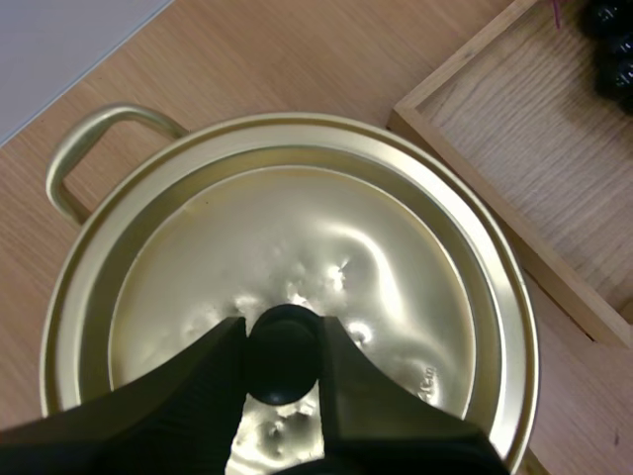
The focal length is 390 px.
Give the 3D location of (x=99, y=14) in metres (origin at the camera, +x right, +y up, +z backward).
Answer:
(-0.135, 0.134, -0.229)

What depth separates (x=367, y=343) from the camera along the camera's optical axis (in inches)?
5.32

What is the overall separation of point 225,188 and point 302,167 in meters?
0.030

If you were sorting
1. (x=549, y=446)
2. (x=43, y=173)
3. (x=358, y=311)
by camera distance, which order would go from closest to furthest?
1. (x=358, y=311)
2. (x=549, y=446)
3. (x=43, y=173)

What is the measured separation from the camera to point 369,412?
6.2cm

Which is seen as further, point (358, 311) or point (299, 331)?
point (358, 311)

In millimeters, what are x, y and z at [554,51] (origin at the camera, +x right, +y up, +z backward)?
(126, 101, -207)

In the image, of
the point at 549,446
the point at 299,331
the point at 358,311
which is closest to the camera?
the point at 299,331

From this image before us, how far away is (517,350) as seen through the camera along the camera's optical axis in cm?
13.1

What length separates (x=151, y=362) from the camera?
0.141 m

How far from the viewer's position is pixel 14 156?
0.223 metres

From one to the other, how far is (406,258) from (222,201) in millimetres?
71

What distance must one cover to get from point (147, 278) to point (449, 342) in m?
0.112

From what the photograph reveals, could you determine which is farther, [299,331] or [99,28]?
[99,28]

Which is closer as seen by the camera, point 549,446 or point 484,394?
point 484,394

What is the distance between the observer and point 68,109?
0.225m

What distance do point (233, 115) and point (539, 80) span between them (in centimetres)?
17.0

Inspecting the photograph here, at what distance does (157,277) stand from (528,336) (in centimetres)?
13.4

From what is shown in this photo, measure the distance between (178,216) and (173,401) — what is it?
87mm

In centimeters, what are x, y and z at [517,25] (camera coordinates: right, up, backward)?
(10.5, 11.5, -20.6)

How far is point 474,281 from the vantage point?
0.137 metres

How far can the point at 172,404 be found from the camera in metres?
0.071

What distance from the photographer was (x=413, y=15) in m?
0.223
